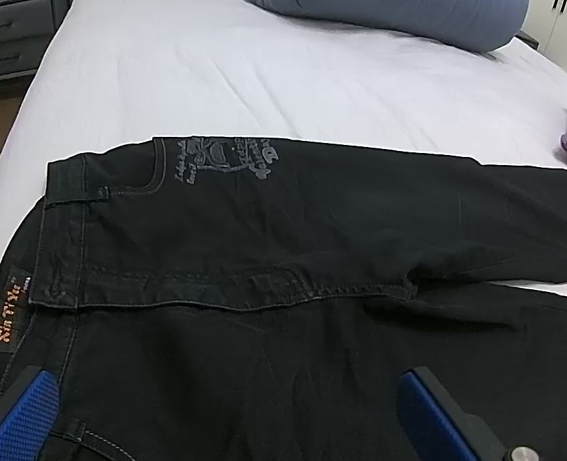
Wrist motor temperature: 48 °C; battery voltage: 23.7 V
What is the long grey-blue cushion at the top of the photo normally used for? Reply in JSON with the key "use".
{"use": "resting or supporting the head or body"}
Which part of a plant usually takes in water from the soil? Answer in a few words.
The roots
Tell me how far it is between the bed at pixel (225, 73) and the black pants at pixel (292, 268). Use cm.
38.8
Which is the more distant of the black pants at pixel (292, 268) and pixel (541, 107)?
pixel (541, 107)
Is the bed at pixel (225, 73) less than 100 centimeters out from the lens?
yes
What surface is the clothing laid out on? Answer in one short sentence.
It is laid out on a bed with a white sheet.
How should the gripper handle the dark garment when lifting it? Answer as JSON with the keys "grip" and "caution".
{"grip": "pinch a fold of the fabric firmly at the waistband", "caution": "lift slowly so it does not drag or bunch up"}
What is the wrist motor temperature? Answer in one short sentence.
The wrist motor temperature is 48 °C.
